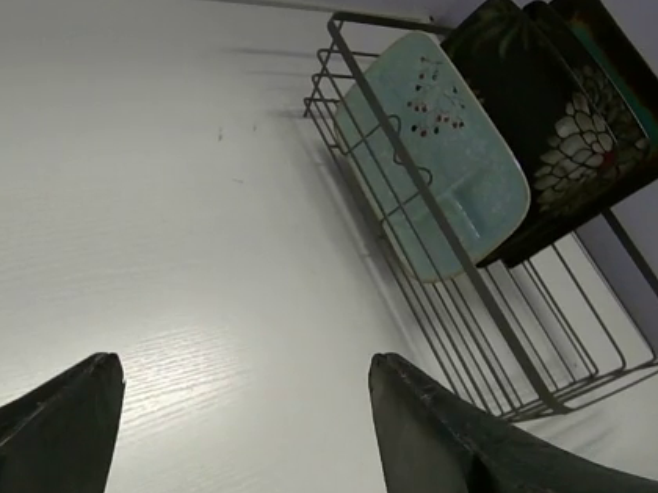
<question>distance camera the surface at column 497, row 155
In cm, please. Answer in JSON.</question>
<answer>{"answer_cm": 50.8}</answer>
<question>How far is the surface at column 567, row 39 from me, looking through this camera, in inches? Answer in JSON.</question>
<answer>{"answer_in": 22.0}</answer>
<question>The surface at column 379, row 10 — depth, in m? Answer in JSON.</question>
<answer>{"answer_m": 0.914}</answer>
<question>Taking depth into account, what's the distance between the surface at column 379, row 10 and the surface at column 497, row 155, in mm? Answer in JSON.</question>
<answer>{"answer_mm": 489}</answer>
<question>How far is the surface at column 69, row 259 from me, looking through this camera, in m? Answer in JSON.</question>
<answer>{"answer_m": 0.418}</answer>
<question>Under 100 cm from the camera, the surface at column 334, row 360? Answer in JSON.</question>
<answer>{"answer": true}</answer>
